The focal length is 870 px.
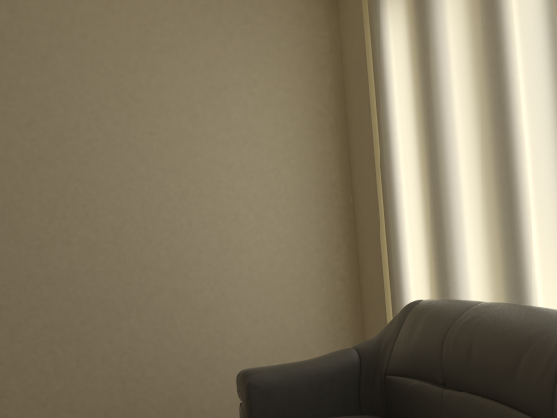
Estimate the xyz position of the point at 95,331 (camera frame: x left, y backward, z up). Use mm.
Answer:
(966, -4659, -642)

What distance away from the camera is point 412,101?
429cm

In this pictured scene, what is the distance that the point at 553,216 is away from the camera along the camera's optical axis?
3298 millimetres

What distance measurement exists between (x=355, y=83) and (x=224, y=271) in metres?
1.30

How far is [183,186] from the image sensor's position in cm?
481

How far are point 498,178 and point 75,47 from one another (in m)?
2.36

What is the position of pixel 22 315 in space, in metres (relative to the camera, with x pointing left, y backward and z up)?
(1.32, -4.54, -0.55)

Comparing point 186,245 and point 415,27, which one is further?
point 186,245

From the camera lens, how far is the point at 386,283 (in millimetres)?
4817

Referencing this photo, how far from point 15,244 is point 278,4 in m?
1.99

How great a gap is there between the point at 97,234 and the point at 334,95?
159 cm

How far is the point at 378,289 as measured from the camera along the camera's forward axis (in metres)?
4.90

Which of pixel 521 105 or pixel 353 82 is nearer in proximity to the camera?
pixel 521 105

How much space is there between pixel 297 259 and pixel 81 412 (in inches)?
56.2

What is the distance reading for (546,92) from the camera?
326 centimetres

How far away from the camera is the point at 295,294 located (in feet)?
16.5

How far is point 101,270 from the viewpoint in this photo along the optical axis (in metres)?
4.67

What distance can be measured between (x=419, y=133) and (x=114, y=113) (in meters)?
1.65

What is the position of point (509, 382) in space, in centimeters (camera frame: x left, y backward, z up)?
(-77, -292, -57)

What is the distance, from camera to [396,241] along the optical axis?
4.58 metres

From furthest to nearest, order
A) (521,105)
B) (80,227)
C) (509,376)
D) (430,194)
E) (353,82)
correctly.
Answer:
(353,82), (80,227), (430,194), (521,105), (509,376)

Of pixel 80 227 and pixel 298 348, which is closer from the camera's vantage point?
pixel 80 227

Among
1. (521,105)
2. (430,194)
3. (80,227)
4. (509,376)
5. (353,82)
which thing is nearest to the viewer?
(509,376)
